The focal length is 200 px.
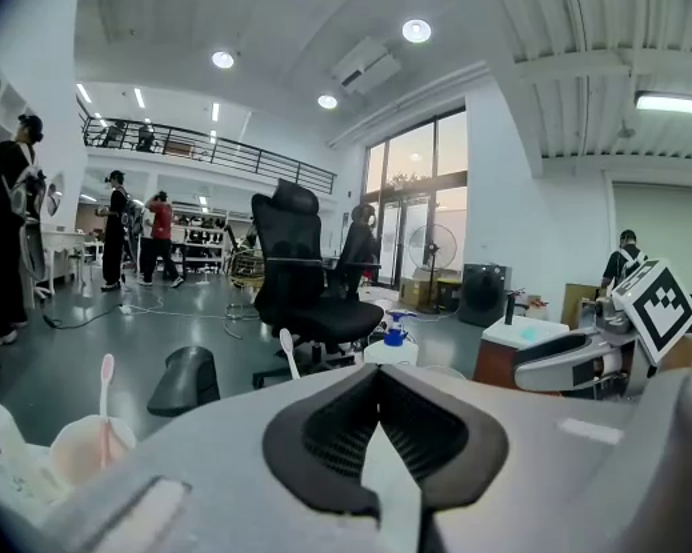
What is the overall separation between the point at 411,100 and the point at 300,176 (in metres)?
3.580

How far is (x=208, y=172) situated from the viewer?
409.3 centimetres

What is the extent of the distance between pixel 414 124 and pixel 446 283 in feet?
13.521

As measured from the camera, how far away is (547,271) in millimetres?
2024

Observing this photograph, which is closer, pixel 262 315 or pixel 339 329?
pixel 339 329

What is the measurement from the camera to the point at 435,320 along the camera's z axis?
2555mm

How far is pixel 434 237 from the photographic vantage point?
3707 millimetres

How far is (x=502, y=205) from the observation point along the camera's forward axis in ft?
8.243

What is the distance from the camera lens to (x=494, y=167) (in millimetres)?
2546

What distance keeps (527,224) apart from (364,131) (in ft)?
16.125

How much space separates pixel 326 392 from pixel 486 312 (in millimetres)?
2879

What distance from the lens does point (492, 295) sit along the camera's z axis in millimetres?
2184

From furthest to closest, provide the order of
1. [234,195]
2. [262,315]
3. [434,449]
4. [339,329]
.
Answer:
[234,195] > [262,315] > [339,329] > [434,449]

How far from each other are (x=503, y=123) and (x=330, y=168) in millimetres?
4880

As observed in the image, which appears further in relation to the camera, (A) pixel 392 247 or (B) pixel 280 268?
(A) pixel 392 247

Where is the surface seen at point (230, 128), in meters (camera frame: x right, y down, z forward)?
(-3.190, -3.827, 4.293)

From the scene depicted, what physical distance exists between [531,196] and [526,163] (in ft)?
1.899

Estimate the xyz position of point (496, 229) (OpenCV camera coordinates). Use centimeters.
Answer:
(236.4, -73.2, 261.0)

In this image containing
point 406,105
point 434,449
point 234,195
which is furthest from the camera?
point 234,195

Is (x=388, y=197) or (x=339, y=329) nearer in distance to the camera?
(x=339, y=329)

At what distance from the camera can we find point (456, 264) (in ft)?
11.483

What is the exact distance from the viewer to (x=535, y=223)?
6.985 feet

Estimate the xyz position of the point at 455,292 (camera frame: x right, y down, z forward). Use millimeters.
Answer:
(1740, 272, 2934)
